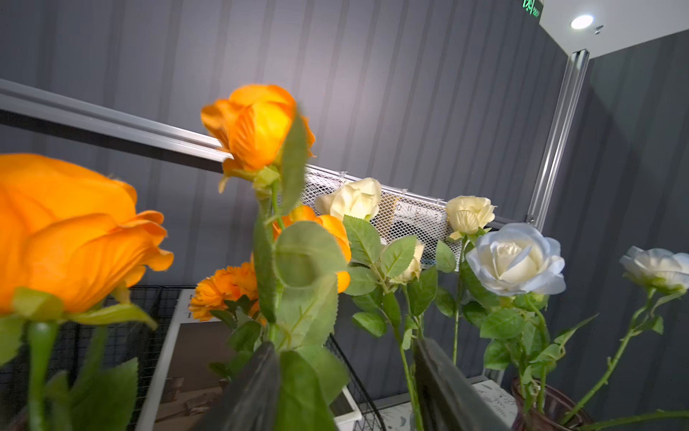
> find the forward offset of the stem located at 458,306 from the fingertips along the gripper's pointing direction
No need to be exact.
approx. 20 cm
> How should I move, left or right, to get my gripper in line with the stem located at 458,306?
right
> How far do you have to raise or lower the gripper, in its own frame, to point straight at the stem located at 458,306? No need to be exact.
down: 18 cm
